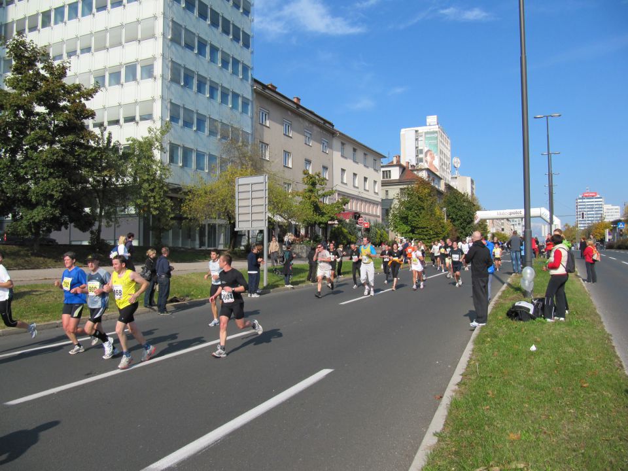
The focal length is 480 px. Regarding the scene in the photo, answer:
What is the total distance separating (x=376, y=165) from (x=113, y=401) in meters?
64.6

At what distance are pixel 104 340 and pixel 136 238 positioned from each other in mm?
27353

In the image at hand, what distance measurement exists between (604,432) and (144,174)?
2678 centimetres

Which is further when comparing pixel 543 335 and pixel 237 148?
pixel 237 148

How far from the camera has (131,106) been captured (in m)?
33.3

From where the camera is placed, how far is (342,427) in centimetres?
450

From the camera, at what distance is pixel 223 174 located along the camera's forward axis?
3052 centimetres

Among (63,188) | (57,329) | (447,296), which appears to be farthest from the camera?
(63,188)

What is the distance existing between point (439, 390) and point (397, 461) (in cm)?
199

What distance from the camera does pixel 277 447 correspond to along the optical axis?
159 inches

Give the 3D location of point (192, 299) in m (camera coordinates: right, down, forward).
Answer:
(-3.77, 1.98, 15.03)

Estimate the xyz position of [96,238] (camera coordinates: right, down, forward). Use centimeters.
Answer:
(-1234, 17, 2742)

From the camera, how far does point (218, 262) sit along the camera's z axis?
12.2 meters

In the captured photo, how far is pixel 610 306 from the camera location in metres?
12.3

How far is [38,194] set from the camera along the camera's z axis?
22453 millimetres

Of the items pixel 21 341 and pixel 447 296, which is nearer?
pixel 21 341

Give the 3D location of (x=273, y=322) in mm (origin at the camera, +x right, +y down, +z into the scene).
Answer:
(-902, 1926, 10656)

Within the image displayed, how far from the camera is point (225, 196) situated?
29.1 m

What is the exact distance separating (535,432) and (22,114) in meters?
26.2

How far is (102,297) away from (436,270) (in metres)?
23.5

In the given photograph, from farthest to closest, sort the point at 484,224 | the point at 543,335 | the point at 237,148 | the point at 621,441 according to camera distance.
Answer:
the point at 484,224 > the point at 237,148 > the point at 543,335 > the point at 621,441

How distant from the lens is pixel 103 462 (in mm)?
3791

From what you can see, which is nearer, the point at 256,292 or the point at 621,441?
the point at 621,441
